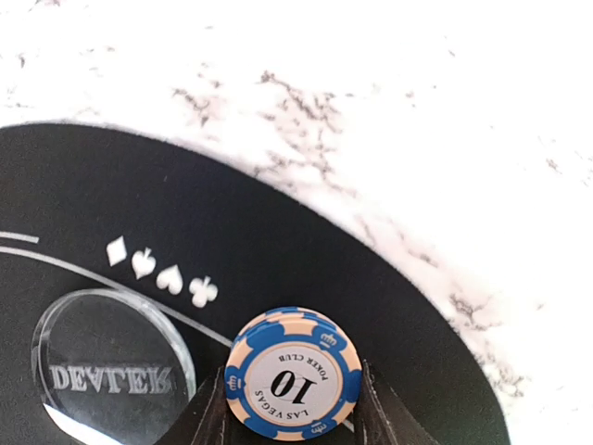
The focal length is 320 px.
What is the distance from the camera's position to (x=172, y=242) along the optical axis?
0.10 metres

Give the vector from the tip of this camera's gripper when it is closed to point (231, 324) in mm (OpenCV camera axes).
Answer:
(-19, -19, 4)

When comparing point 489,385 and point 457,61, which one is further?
point 457,61

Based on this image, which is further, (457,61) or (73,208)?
(457,61)

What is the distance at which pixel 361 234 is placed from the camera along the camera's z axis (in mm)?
108

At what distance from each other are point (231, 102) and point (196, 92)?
0.046 feet

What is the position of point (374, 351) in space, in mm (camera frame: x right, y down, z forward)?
(29, 45, 100)

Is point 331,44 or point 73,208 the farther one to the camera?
point 331,44

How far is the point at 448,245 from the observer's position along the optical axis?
4.36 inches

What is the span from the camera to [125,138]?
0.10m

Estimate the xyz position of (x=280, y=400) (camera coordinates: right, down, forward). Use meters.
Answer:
(-0.002, 0.052, 0.082)

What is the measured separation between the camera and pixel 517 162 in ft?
0.39

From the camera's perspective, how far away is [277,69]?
0.11 metres

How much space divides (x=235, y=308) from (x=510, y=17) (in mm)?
222

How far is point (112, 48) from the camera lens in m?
0.11

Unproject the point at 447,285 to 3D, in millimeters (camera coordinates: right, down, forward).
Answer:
(59, 24, 109)

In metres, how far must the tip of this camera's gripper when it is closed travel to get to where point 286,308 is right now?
0.03

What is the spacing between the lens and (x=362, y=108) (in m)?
0.12

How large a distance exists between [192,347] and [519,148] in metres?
0.16

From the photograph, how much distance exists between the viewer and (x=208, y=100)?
10.9 cm

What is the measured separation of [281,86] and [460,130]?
0.252 ft

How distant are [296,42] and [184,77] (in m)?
0.05

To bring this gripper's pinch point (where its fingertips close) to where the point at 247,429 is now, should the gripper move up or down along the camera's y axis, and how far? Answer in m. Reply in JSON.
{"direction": "down", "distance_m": 0.019}

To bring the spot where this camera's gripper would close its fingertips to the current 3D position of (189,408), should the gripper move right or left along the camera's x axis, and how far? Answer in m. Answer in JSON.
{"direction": "left", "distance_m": 0.026}

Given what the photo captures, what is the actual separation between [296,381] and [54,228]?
9.8 cm
